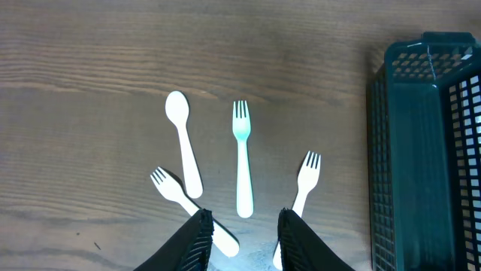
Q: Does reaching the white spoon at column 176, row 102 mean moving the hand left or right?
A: From what I can see, left.
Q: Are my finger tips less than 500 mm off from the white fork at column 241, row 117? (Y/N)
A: Y.
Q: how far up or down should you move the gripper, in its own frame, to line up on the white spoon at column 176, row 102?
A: It's 1.7 in down in the gripper's frame.
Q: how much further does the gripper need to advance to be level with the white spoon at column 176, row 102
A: That'd be 10.9 in.
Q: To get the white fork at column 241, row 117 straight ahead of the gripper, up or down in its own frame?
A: Move down.
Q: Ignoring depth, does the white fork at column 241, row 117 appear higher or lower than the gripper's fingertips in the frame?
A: In the frame, the white fork at column 241, row 117 appears higher than the gripper's fingertips.
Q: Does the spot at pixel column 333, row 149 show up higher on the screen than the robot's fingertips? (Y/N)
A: Y.
